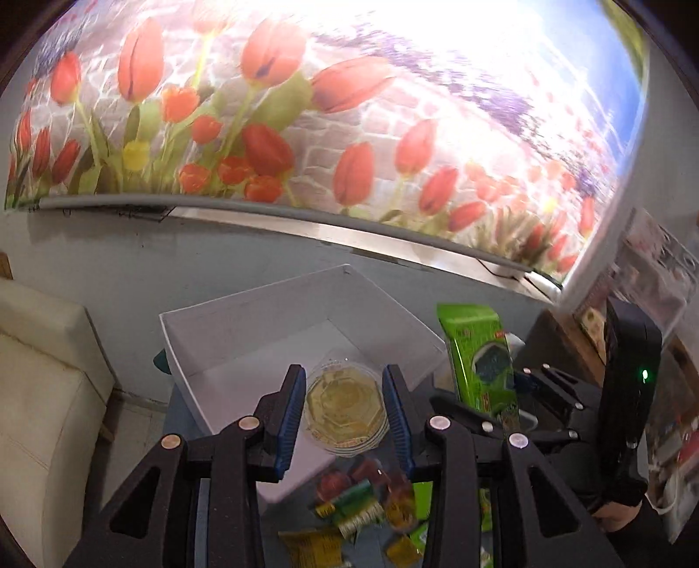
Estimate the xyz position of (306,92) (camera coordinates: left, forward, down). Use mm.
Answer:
(49, 265, -267)

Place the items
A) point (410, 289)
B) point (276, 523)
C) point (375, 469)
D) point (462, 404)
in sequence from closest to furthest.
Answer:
point (462, 404)
point (276, 523)
point (375, 469)
point (410, 289)

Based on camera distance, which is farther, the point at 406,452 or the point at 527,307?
the point at 527,307

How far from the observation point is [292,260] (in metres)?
0.453

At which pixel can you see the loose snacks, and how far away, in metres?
(363,511), 0.213 metres

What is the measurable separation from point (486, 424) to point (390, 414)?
0.085 meters

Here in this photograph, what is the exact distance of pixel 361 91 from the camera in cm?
27.4

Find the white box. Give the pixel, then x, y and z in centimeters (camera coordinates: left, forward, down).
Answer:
(245, 332), at (13.1, 33.6, 4.0)

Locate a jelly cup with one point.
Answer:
[346, 409]

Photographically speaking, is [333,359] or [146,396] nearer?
[333,359]

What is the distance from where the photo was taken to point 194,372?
30.4cm

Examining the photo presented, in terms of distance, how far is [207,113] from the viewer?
25.3cm

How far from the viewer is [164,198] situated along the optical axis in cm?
29.7

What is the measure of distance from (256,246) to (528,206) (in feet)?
1.796

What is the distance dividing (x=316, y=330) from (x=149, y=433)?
0.769 metres

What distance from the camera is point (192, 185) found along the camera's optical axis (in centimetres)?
30.9

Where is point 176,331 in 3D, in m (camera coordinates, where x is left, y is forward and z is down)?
(0.182, 0.248, 0.032)

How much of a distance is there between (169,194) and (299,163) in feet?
0.638

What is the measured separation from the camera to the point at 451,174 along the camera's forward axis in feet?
1.243

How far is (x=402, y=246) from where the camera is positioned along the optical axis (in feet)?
1.722
